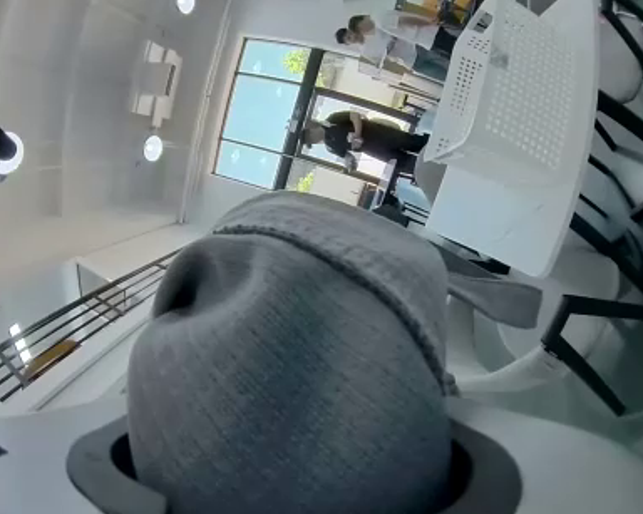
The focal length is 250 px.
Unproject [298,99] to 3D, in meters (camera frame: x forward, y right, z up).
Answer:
(5.108, -0.425, 3.512)

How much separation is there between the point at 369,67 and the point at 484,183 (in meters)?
4.15

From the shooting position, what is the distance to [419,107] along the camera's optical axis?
470.5cm

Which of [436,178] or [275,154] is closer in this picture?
[436,178]

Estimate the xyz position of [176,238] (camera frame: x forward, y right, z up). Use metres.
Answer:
(4.975, -3.160, 0.419)

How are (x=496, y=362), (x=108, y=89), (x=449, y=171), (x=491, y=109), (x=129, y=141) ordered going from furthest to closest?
(x=129, y=141)
(x=108, y=89)
(x=449, y=171)
(x=496, y=362)
(x=491, y=109)

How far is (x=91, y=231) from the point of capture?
11.592 ft

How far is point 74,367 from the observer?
60.45 inches

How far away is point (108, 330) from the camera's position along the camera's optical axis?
208.8 cm

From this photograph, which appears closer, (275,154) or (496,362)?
(496,362)

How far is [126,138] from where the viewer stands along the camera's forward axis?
3678 mm

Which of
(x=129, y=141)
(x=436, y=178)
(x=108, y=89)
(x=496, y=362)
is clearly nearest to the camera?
(x=496, y=362)

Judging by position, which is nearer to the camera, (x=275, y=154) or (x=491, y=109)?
(x=491, y=109)

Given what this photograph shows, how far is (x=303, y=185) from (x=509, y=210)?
5664 mm

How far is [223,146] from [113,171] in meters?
2.73

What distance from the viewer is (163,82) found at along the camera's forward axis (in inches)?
142.89

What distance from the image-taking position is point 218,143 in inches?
218.10

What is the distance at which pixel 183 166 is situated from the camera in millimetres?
5199

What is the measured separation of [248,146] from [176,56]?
2577 millimetres

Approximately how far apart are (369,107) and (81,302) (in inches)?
247.36

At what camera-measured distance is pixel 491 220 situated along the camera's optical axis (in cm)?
60.0

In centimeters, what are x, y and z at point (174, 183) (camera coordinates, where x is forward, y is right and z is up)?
(516.4, -337.3, 175.4)

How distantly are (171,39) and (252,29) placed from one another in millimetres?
1805
